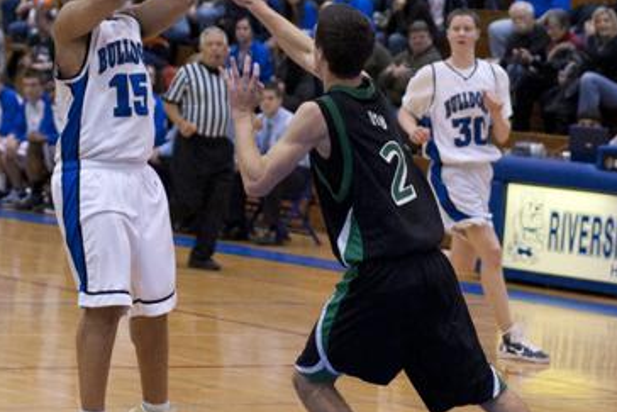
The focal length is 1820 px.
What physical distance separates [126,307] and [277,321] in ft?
17.3

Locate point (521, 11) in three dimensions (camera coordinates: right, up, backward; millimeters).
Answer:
(2075, 1903, -17878)

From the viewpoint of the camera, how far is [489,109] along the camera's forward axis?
11.1 m

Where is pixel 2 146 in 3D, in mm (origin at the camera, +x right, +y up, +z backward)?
(-3362, 652, -19950)

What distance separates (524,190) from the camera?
15268 millimetres

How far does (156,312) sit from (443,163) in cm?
463

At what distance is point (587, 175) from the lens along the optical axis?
14782mm

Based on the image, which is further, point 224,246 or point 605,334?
point 224,246

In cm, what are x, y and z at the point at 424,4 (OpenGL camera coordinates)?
(121, 211, -1910)

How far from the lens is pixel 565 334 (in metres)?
12.4

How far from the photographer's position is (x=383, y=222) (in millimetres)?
6194

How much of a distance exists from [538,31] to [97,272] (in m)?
11.7

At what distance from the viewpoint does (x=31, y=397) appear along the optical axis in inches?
334

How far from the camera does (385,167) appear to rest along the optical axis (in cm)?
625

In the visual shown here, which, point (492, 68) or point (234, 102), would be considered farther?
point (492, 68)

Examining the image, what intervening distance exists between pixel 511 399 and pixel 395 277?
58 centimetres

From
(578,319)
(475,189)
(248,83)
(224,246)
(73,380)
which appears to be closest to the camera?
(248,83)

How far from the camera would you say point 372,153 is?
20.5 feet

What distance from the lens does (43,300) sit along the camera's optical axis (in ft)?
40.3

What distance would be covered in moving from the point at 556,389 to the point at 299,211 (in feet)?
28.0

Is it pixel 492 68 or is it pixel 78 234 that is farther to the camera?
pixel 492 68

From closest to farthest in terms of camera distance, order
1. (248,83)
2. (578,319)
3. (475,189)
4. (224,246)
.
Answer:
(248,83) < (475,189) < (578,319) < (224,246)

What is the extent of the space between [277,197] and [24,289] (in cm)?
517
